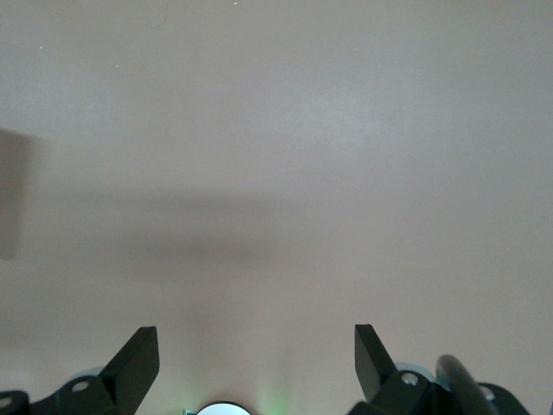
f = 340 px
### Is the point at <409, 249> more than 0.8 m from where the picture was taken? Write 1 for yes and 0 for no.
0

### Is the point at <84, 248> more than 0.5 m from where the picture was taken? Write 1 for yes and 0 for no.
1

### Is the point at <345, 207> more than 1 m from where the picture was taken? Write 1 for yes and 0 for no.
0

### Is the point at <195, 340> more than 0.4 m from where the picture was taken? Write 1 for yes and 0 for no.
1

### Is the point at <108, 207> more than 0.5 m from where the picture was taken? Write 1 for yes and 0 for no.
1

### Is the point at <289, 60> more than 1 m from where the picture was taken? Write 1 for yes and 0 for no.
0

